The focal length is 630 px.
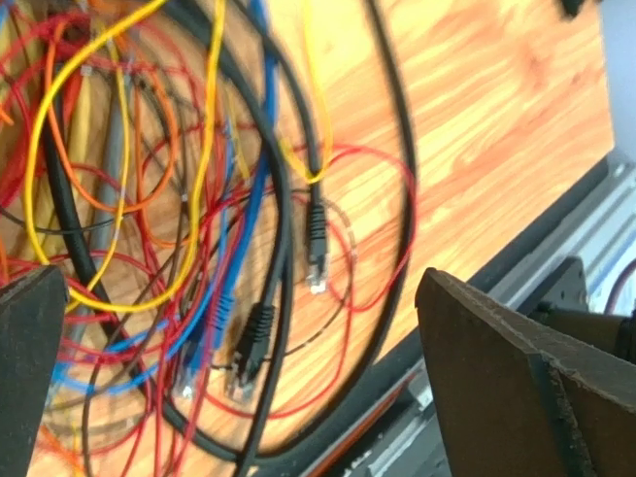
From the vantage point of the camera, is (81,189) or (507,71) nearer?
(81,189)

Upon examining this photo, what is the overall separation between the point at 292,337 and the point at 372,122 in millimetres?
123

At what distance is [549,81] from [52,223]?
439 mm

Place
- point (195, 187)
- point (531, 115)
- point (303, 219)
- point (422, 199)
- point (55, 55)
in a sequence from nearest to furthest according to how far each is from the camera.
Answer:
point (55, 55)
point (195, 187)
point (303, 219)
point (422, 199)
point (531, 115)

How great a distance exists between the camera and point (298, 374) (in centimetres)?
30.7

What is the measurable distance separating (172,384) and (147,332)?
0.093ft

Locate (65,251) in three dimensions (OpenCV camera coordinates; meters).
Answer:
(-0.084, 0.004, 0.202)

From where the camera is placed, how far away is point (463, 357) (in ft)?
0.402

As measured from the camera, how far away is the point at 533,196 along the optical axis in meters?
0.507

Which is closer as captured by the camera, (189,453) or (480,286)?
(189,453)

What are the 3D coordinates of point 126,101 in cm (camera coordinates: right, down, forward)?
(-7.0, -5.0, 22.1)

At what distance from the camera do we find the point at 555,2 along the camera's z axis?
529 mm

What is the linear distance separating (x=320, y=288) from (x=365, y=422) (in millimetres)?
99

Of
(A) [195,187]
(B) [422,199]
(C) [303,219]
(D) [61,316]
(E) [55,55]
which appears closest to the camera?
(D) [61,316]

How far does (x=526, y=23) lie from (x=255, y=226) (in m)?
0.321

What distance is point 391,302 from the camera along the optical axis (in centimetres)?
35.8

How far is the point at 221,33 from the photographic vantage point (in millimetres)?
241

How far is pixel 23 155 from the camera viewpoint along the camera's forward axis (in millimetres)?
185

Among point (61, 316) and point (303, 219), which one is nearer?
point (61, 316)

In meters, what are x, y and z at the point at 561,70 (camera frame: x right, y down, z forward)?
(0.200, -0.140, 0.540)

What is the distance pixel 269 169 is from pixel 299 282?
65 millimetres

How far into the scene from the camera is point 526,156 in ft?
1.624

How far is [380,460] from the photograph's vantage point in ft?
1.171
